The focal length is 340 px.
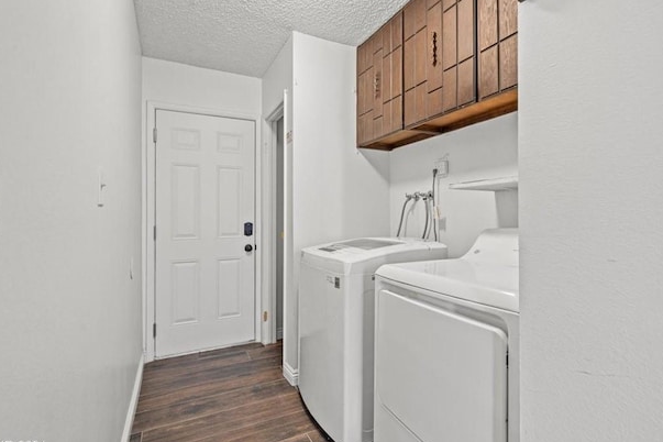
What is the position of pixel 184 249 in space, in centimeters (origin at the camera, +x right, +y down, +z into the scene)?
(-125, 24, 291)

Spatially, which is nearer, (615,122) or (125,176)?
(615,122)

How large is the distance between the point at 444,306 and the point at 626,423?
64cm

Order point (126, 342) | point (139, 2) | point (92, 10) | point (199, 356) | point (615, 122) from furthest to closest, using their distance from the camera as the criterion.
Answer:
point (199, 356), point (139, 2), point (126, 342), point (92, 10), point (615, 122)

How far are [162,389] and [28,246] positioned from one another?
207 centimetres

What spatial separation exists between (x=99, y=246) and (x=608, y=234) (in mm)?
1351

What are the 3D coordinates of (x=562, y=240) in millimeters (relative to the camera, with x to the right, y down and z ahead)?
(353, 30, 515)

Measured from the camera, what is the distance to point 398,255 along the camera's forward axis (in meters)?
1.72

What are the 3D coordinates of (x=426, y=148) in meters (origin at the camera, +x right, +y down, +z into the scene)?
(0.64, -0.48, 2.29)

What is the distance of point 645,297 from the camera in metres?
0.42

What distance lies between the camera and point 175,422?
190cm

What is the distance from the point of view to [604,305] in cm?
46

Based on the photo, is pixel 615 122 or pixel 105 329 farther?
pixel 105 329

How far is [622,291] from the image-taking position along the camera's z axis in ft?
1.45

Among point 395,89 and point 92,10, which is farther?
point 395,89

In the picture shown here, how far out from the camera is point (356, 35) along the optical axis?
8.07 ft

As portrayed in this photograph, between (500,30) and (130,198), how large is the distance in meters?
2.10

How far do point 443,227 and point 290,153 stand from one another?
1.16m

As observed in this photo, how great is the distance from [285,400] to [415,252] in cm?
126

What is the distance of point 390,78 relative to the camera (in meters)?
2.16

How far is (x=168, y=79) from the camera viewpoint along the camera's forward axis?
2885 millimetres

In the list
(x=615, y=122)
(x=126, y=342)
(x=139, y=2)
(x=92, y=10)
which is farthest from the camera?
(x=139, y=2)

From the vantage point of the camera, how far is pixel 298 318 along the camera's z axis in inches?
90.1
